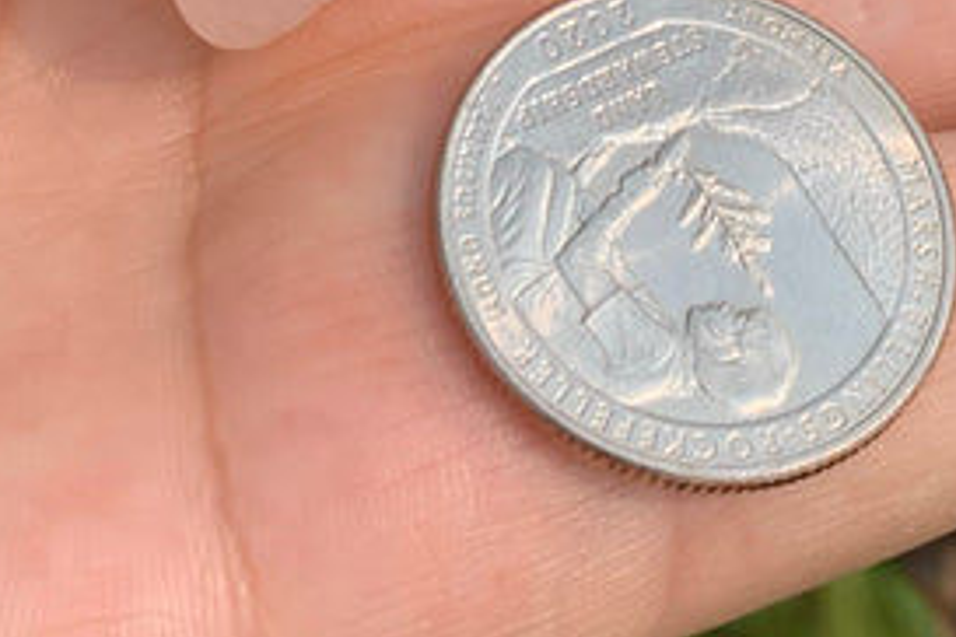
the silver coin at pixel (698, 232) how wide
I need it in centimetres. Approximately 2.5 centimetres.
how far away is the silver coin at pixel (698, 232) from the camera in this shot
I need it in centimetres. Approximately 20.6 centimetres.
